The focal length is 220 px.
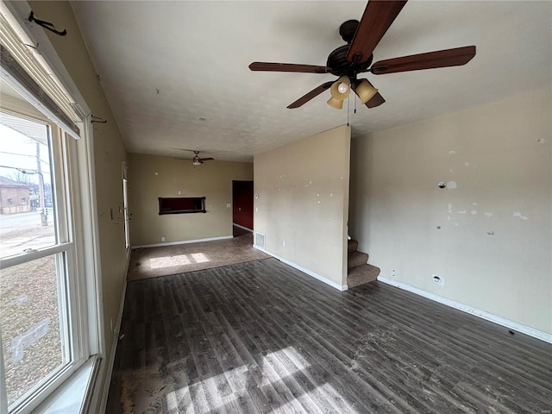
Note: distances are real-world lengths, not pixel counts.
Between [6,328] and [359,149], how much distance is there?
4562 mm

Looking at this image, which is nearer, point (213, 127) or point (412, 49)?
point (412, 49)

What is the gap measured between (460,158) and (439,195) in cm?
54

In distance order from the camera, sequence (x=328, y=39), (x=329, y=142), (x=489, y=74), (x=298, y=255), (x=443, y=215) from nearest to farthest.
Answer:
(x=328, y=39) → (x=489, y=74) → (x=443, y=215) → (x=329, y=142) → (x=298, y=255)

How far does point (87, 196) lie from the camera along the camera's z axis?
1.47 metres

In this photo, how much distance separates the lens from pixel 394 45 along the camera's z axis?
62.9 inches

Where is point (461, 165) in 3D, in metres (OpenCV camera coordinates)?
(2.47, -0.55, 2.87)

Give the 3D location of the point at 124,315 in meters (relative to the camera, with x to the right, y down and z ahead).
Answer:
(-1.94, 1.39, 2.78)

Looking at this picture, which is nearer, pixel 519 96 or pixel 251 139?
pixel 519 96

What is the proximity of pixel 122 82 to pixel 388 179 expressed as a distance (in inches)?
152

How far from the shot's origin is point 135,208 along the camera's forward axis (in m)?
5.89

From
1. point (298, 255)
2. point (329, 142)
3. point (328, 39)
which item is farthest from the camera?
point (298, 255)

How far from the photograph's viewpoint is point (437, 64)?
1.32 meters

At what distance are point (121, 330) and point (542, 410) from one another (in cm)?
381

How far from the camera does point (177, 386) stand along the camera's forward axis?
1.74 metres

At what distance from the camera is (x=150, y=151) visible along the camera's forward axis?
220 inches

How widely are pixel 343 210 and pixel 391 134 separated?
1537 millimetres

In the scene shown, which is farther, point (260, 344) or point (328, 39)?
point (260, 344)

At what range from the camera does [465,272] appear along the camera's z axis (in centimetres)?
287

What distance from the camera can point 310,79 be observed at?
2.04 meters

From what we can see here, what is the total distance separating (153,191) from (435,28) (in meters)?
6.54

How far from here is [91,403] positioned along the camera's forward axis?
1.27 meters

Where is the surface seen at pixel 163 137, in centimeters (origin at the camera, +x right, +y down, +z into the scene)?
(-215, -133, 414)
